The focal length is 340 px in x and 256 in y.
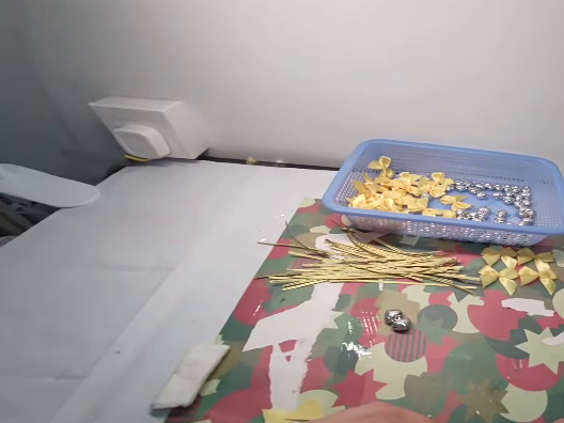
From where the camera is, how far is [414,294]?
0.312 meters

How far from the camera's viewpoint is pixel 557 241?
1.047 feet

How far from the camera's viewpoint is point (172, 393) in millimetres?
292

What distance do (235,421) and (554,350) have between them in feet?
0.832

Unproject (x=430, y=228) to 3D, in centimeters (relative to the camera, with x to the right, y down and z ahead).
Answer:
(15.3, 2.3, 36.1)

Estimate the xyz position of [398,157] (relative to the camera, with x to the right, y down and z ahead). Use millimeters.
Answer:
(147, -101, 468)

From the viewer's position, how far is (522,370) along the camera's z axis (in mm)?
219

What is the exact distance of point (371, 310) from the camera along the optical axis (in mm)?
310

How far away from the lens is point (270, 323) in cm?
32.5

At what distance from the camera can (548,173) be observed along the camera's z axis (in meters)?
0.352

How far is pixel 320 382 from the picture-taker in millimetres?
266

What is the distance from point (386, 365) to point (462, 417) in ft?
0.251

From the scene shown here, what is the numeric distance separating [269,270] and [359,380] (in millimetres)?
168

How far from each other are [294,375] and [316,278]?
0.370 ft

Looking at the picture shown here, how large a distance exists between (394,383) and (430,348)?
0.045 m

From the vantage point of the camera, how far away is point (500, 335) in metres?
0.249

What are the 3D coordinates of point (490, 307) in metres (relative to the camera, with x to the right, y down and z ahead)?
(0.181, 0.121, 0.274)

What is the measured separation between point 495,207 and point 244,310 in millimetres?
317
